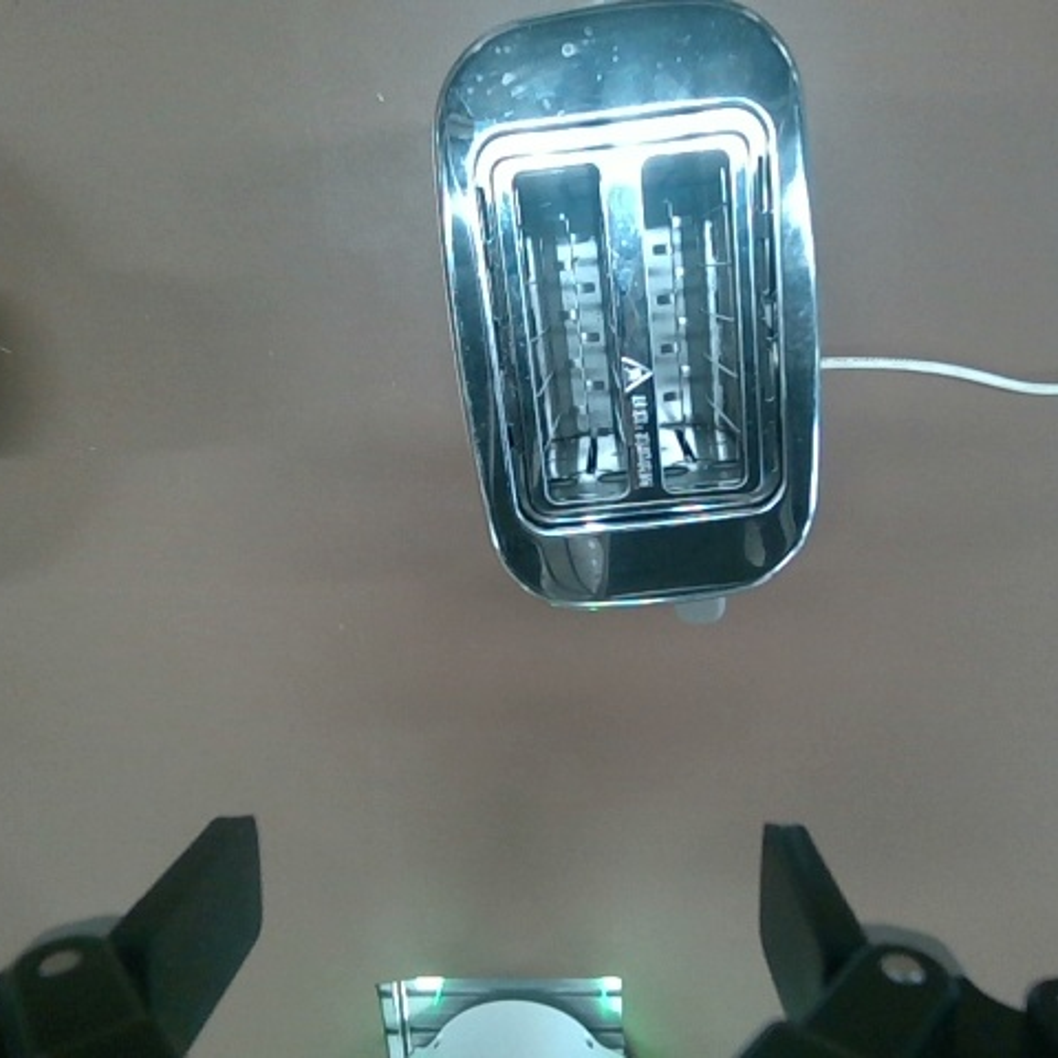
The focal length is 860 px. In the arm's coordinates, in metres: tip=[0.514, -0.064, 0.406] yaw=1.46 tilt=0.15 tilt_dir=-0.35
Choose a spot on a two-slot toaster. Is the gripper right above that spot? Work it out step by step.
Two-slot toaster: pixel (631, 309)
Where the gripper would land: (563, 534)
Gap right in the picture ≈ 0.030 m
Gap up in the picture ≈ 0.097 m
Picture right, in the arm's axes = (cos(yaw), sin(yaw)) = (cos(1.46), sin(1.46)) = (0.111, 0.994)
Picture up, in the arm's axes = (-sin(yaw), cos(yaw)) = (-0.994, 0.111)
Move = gap right × picture right + gap up × picture up = 0.030 × (0.111, 0.994) + 0.097 × (-0.994, 0.111) = (-0.093, 0.041) m
Goal = tip + move = (0.514, -0.064) + (-0.093, 0.041) = (0.421, -0.023) m
Distance to move = √((-0.093)² + 0.041²) = 0.102 m
Lined up (within 0.02 m)? 0.102 ≥ 0.02, so no
